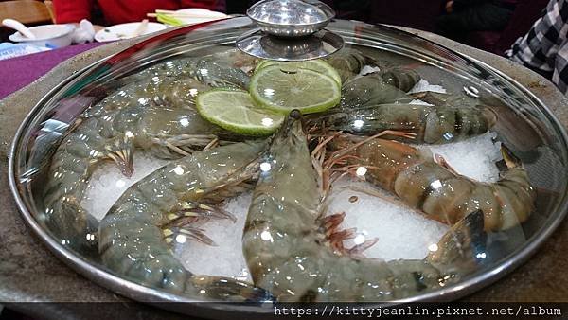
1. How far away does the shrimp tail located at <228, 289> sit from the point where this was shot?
15.0 in from the camera.
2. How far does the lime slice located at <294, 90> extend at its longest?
Roughly 2.1 in at its longest.
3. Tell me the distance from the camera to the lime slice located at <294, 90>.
Roughly 18.6 in.
